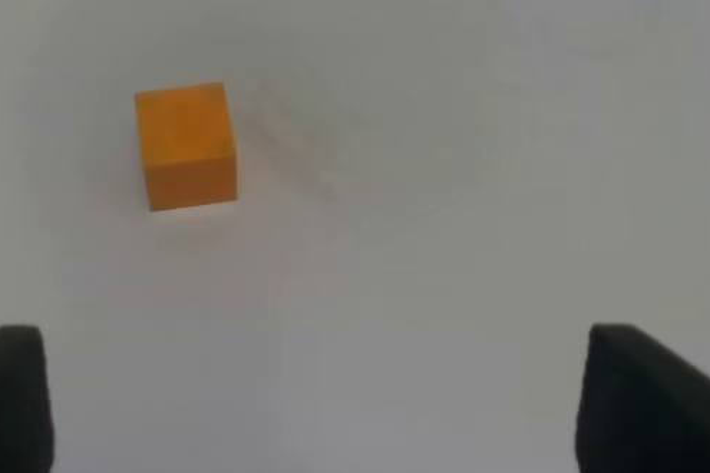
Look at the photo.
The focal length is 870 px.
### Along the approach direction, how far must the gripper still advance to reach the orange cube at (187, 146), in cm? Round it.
23 centimetres

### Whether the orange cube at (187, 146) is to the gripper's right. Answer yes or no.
no

